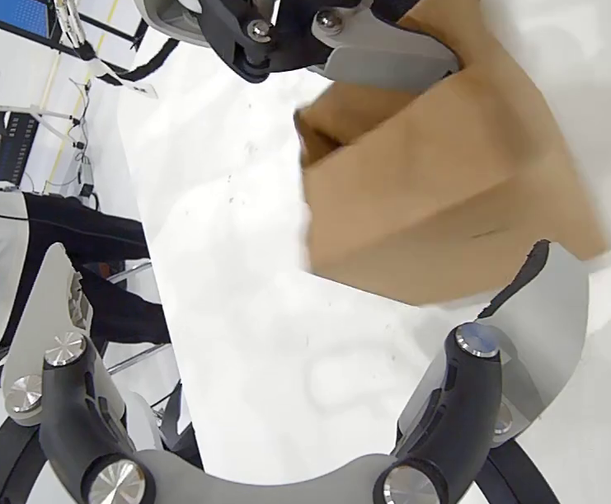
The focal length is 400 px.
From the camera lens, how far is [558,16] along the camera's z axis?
0.173m

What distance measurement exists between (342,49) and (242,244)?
23.2 centimetres

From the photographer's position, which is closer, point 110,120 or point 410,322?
point 410,322

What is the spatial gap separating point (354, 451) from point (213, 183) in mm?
254

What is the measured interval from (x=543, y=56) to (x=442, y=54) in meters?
0.092

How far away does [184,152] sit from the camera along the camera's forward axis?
1.377 feet

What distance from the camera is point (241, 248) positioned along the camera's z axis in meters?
0.333

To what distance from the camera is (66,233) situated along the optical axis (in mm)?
870

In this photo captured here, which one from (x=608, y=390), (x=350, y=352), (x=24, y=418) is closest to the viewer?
(x=24, y=418)

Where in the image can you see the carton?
(435, 192)

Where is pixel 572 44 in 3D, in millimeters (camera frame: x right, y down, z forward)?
(118, -91, 168)

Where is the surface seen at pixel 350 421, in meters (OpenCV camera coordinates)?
(0.023, 0.100, 0.241)

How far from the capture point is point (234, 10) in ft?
0.382

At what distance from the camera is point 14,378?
3.31 inches

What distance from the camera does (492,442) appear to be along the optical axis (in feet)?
0.250

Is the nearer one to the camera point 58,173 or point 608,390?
point 608,390

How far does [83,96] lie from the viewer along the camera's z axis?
9.003 feet

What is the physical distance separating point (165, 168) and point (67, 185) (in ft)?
9.778
